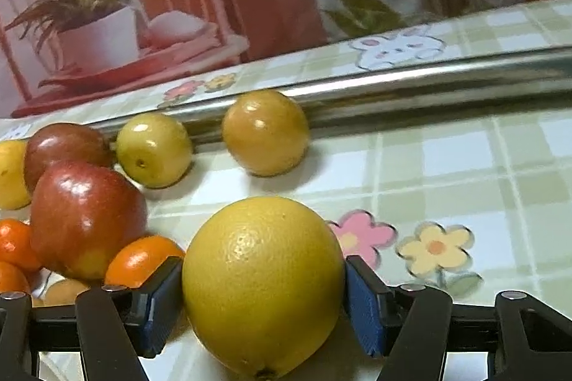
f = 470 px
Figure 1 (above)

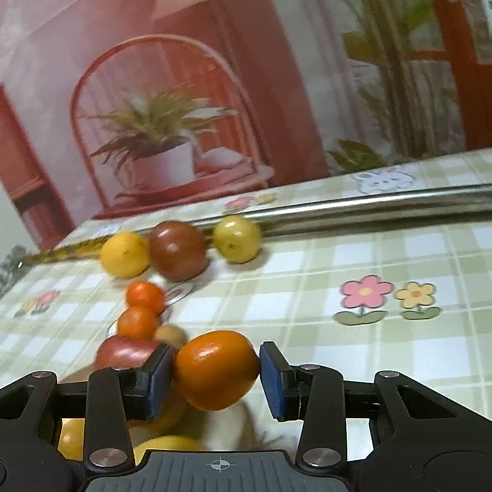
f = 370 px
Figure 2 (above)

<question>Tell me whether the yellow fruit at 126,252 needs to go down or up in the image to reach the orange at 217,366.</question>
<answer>down</answer>
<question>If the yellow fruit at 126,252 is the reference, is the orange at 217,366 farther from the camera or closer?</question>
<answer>closer</answer>
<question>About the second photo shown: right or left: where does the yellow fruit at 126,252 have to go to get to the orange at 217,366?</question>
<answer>right</answer>
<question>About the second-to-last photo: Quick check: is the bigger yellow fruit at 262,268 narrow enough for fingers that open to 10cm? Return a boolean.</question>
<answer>true</answer>
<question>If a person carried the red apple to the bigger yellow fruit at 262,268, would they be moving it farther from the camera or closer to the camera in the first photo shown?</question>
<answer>closer</answer>
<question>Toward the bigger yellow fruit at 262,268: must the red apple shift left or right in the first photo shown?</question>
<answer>right</answer>
